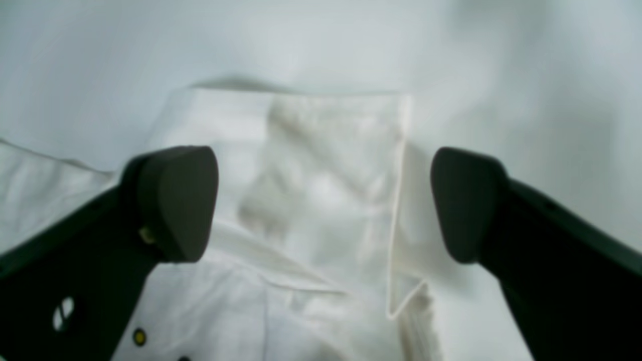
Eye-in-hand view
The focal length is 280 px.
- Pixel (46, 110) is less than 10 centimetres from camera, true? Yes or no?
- No
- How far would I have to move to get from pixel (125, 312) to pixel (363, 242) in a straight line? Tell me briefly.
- Measured in 3D, the distance from pixel (125, 312) to pixel (363, 242) is 10.4 centimetres.
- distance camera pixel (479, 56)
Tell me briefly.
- From where the picture was taken, pixel (479, 56) is about 14.4 centimetres away.
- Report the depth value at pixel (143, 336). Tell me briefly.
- The distance from the camera to pixel (143, 336) is 16.5 centimetres.
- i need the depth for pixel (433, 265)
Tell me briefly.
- The estimated depth of pixel (433, 265) from the camera is 13.6 centimetres.
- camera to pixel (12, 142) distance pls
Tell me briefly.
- The depth of pixel (12, 142) is 21.4 centimetres.
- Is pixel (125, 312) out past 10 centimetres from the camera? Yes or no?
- No
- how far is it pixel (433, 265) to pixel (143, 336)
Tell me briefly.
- Pixel (433, 265) and pixel (143, 336) sit about 17.4 centimetres from each other.
